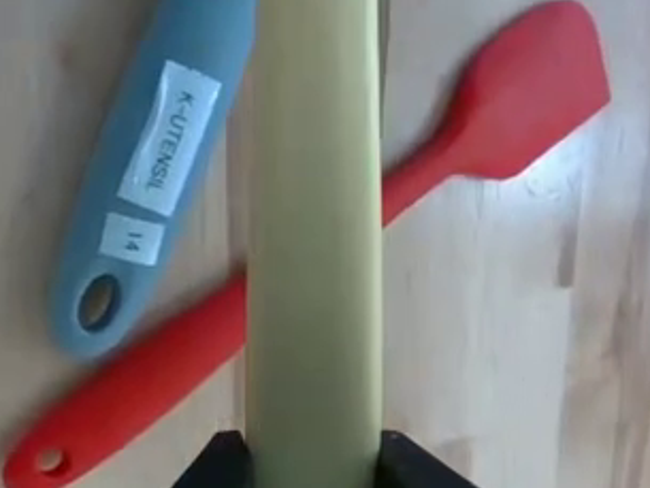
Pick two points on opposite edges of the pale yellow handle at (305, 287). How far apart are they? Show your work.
True size ≈ 1.8 cm
Edges: (250, 287), (380, 287)
Size in the image = 380 − 250 = 130 px
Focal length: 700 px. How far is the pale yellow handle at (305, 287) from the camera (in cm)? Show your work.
Depth = focal length × true size ÷ size in the image = 700 × 1.8 ÷ 130 = 9.7 cm
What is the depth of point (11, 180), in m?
0.135
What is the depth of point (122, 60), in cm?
14.1
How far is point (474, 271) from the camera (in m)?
0.207
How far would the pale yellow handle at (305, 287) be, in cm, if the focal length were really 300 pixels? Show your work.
Depth = focal length × true size ÷ size in the image = 300 × 1.8 ÷ 130 = 4.2 cm
